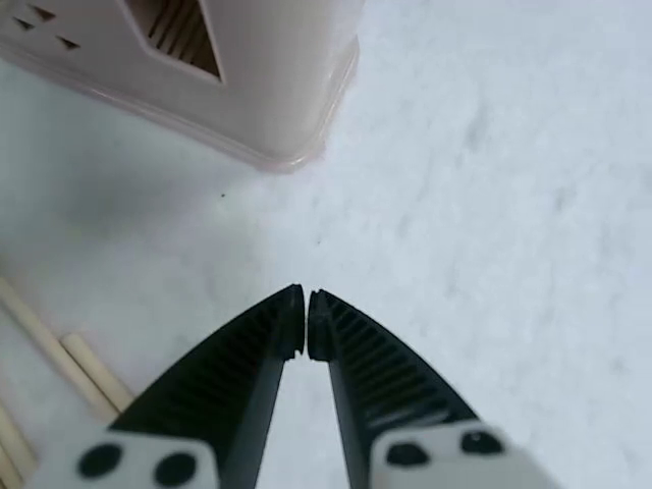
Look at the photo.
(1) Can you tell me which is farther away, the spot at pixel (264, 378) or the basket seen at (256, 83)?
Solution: the basket seen at (256, 83)
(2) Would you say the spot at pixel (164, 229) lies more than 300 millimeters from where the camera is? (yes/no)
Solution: no
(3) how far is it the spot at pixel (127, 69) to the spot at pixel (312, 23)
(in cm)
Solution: 7.7 centimeters
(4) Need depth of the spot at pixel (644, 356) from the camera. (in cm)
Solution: 19.1 centimeters
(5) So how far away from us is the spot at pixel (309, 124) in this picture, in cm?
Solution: 16.7 centimeters
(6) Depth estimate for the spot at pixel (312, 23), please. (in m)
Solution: 0.104 meters
